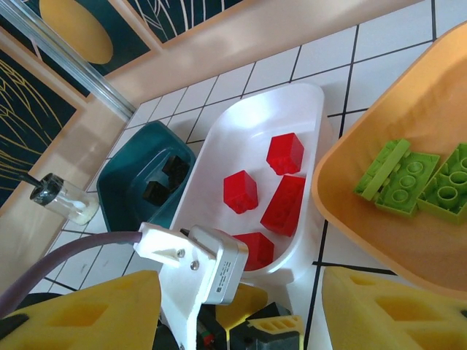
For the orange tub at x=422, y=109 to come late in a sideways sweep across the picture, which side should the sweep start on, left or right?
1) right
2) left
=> 2
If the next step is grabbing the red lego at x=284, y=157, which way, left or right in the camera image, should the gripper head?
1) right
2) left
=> 1
